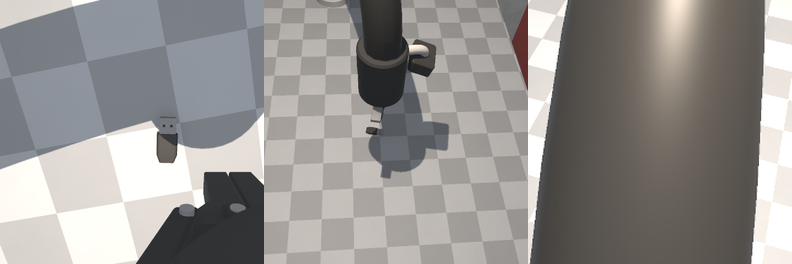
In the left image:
Determine the distance from the USB stick near column 167, row 140 to the spot at column 14, row 154.
118 millimeters

At what distance from the camera does the USB stick near column 167, row 140 appear?
212 millimeters

The spot at column 96, row 230 to the spot at column 172, row 38, how far?
162 millimeters

Measure the straight-line distance from the spot at column 164, row 38 to the spot at column 165, row 9.
18 millimeters

Give me the depth of the spot at column 208, row 65.
202 millimeters

